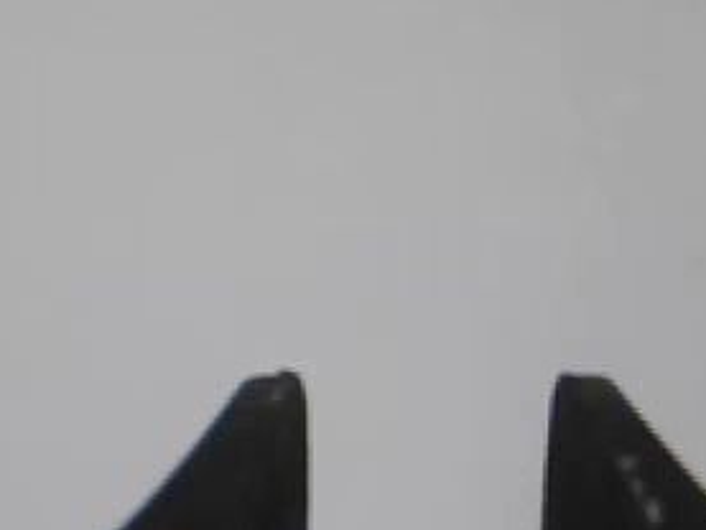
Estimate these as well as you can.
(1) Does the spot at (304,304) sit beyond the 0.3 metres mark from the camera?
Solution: Yes.
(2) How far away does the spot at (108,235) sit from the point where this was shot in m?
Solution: 0.443 metres.
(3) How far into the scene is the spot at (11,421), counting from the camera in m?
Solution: 0.399 metres.
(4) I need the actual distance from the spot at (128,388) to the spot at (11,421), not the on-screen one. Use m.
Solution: 0.036 metres.
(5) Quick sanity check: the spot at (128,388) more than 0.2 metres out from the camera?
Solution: Yes.
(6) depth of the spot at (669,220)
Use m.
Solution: 0.457 metres.
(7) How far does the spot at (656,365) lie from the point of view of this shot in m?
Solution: 0.420 metres.
